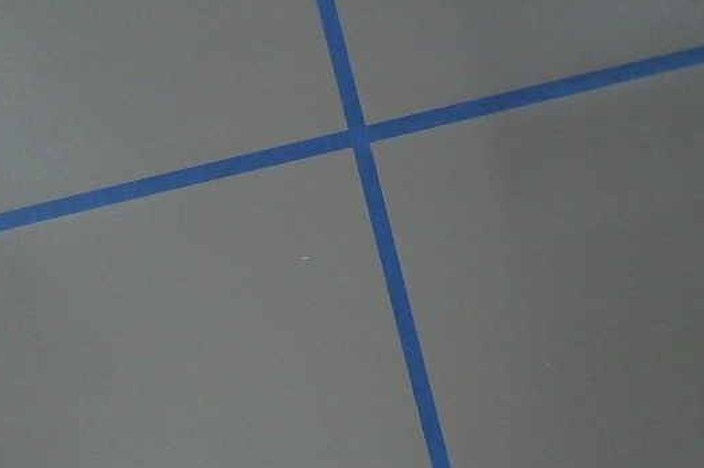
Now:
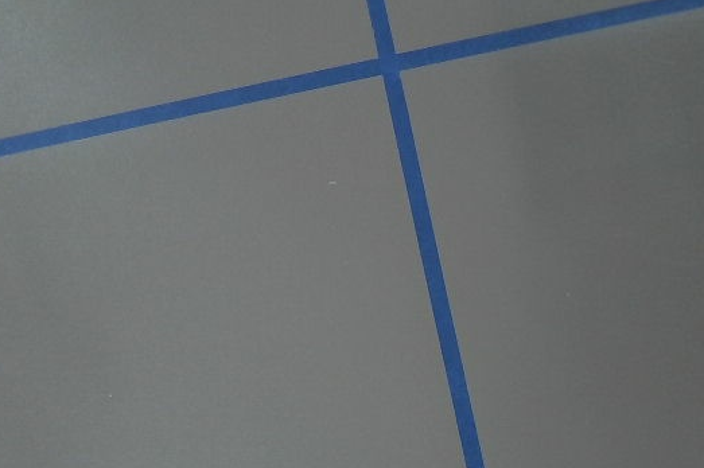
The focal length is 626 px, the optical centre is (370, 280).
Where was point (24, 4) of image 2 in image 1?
out of view
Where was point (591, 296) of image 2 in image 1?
[569, 358]
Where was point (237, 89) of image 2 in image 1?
[211, 164]
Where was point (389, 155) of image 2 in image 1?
[364, 224]
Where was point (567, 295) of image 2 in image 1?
[545, 358]
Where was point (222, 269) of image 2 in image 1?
[201, 343]
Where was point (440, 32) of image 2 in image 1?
[411, 103]
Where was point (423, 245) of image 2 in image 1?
[401, 313]
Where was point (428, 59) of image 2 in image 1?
[400, 129]
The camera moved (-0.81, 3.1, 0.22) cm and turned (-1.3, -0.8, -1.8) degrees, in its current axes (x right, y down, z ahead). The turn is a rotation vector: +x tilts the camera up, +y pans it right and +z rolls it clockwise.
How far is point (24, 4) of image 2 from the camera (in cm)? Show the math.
Same point in image 1: out of view, so can't triangulate
Estimated depth ≈ 35.8 cm
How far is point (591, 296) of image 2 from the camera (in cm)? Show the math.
Same point in image 1: (569, 358)
Lens distortion: small
With the camera's turn undone = (569, 358) rotated by (1.3, 0.8, 1.8) degrees = (576, 350)
Parallax in y = 350 − 296 = 54 px
Pixels from centre = 350 − 280 = 70 px
Depth = (focal length × move down − pixels from centre × move ahead) / parallax = (626 × 3.1 − 70 × 0.22) / 54 = (1940.6 − 15.4) / 54 = 1925.2 / 54 = 35.7 cm
